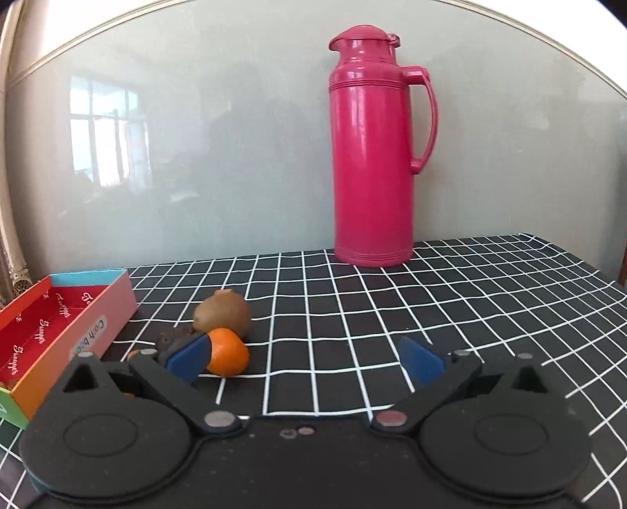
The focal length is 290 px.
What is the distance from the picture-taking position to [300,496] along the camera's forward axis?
0.036 meters

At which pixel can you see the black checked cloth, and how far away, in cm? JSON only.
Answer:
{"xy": [431, 313], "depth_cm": 30.9}

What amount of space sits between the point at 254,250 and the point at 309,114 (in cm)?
27.3

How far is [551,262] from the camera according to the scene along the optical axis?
397mm

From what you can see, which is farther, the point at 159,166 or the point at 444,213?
the point at 444,213

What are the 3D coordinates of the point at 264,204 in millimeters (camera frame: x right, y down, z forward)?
(-77, -113, 517)

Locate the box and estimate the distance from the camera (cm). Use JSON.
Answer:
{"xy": [102, 325], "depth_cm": 25.8}

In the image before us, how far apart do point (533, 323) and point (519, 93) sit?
545mm

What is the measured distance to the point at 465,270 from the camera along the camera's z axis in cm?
40.3

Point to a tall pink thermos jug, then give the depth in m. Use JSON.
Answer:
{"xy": [372, 157], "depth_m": 0.390}

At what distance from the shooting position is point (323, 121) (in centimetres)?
47.1

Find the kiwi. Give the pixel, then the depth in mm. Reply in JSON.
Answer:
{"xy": [223, 315], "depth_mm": 256}

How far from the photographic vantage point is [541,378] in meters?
0.060

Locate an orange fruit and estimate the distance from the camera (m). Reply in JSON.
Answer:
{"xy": [229, 352], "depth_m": 0.222}

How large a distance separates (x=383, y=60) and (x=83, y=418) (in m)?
0.477

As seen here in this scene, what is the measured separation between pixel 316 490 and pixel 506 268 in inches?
18.96

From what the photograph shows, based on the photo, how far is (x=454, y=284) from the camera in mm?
367

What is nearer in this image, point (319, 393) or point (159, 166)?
point (319, 393)

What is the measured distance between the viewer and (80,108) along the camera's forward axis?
0.409 meters

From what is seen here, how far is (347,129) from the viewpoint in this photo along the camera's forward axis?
1.285 feet

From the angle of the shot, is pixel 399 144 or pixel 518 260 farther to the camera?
pixel 518 260

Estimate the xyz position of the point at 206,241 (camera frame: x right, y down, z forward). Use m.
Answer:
(-0.193, -0.048, 0.534)
